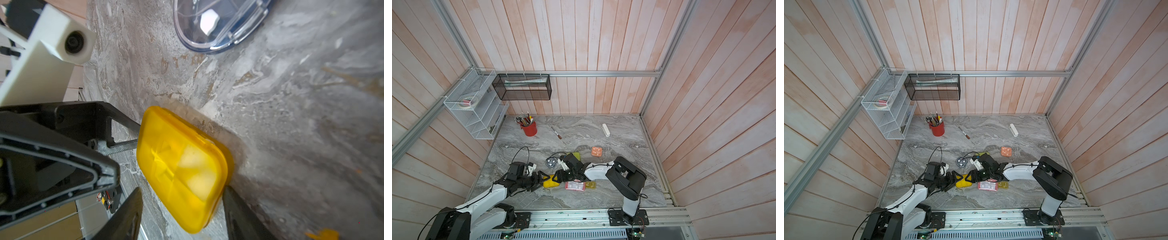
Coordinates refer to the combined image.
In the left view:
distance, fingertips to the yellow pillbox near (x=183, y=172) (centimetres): 1.4
